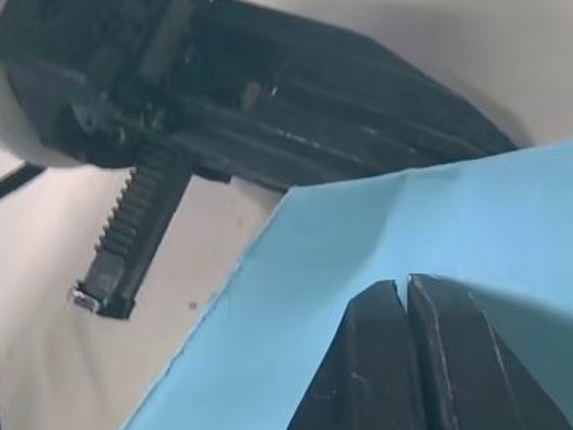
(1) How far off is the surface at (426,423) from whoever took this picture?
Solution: 62 mm
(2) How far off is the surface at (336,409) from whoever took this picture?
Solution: 65 mm
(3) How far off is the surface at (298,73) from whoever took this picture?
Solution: 129 mm
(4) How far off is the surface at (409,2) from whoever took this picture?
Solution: 166 mm
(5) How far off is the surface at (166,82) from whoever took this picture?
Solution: 133 mm
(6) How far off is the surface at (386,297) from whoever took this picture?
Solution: 83 mm
